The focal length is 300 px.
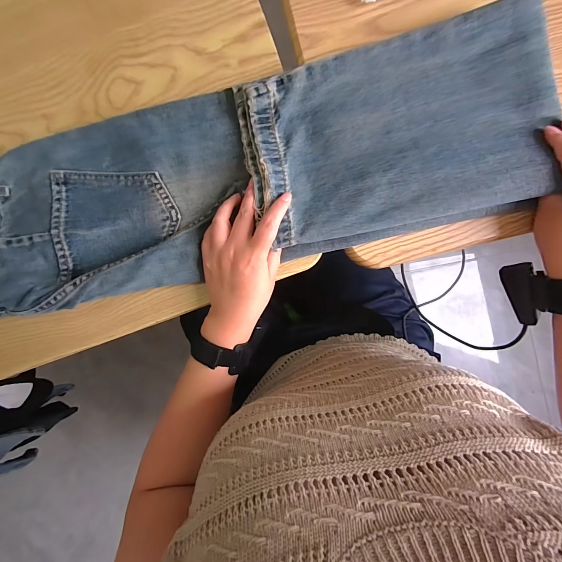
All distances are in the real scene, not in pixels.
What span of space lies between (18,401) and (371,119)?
2.000 feet

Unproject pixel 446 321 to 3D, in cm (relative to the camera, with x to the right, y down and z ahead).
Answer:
(57.5, 14.0, 107.2)

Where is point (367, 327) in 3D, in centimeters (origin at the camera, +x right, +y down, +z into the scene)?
(13.5, 7.3, 48.0)

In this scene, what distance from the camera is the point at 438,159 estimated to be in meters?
0.31

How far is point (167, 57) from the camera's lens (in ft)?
1.18

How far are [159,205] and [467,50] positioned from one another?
1.225ft

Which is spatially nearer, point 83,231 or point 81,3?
point 83,231

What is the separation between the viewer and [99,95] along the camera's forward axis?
1.190ft

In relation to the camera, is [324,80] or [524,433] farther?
[324,80]

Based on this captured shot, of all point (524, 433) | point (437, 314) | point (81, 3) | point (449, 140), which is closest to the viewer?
point (524, 433)

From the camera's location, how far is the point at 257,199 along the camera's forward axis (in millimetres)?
314

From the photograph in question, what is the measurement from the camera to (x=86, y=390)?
1.07 meters

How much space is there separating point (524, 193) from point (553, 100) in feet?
0.37

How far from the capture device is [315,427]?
22.0 cm

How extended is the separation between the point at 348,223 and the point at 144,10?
0.37 m

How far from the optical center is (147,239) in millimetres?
343

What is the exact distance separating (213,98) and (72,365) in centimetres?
107.1

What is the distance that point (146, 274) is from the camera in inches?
12.62

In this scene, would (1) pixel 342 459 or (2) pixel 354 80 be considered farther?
(2) pixel 354 80

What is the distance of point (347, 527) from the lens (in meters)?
0.17

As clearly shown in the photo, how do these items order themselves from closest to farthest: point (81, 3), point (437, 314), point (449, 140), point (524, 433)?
point (524, 433), point (449, 140), point (81, 3), point (437, 314)

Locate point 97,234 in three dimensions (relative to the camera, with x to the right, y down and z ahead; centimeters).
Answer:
(-21.1, -5.4, 33.3)

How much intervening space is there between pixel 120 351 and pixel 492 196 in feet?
3.91
